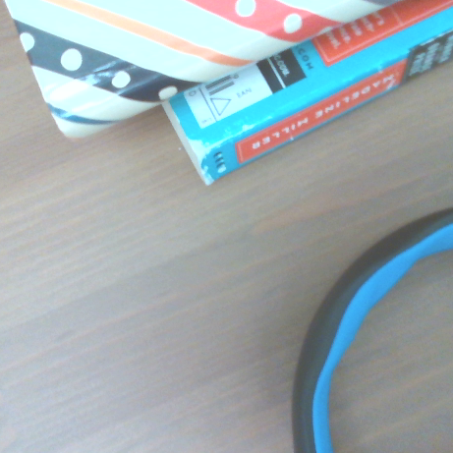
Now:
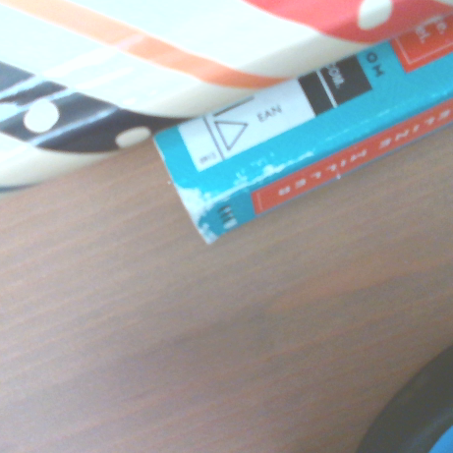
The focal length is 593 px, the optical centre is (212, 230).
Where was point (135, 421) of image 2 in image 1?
[159, 310]
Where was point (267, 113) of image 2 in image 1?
[243, 92]
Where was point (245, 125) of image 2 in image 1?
[229, 100]
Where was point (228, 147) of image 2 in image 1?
[219, 114]
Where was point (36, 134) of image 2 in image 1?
[119, 88]
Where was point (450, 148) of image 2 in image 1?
[368, 123]
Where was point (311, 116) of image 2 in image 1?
[270, 94]
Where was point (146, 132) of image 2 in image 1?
[175, 89]
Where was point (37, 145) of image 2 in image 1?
[120, 95]
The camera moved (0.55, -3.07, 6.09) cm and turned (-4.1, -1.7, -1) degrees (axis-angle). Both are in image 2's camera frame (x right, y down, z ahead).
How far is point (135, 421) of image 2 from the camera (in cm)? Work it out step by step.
Same point in image 1: (159, 310)
Lens distortion: small
Corrected for the turn = (159, 310) rotated by (4.1, 1.7, 1) degrees = (176, 266)
Parallax in y = 266 - 421 = -155 px
Pixels from centre = 266 - 230 = 36 px
Depth = (focal length · move down - pixels from centre · move ahead) / parallax = (593 · (-3.07) - 36 · 6.09) / (-155) = (-1820.51 - 219.24) / (-155) = -2039.75 / (-155) = 13.2 cm
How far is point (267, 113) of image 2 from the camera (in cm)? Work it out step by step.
Same point in image 1: (243, 92)
Lens distortion: small
Corrected for the turn = (243, 92) rotated by (4.1, 1.7, 1) degrees = (264, 47)
Parallax in y = 47 - 113 = -66 px
Pixels from centre = 47 - 230 = -183 px
Depth = (focal length · move down - pixels from centre · move ahead) / parallax = (593 · (-3.07) - (-183) · 6.09) / (-66) = (-1820.51 - (-1114.47)) / (-66) = -706.04 / (-66) = 10.7 cm
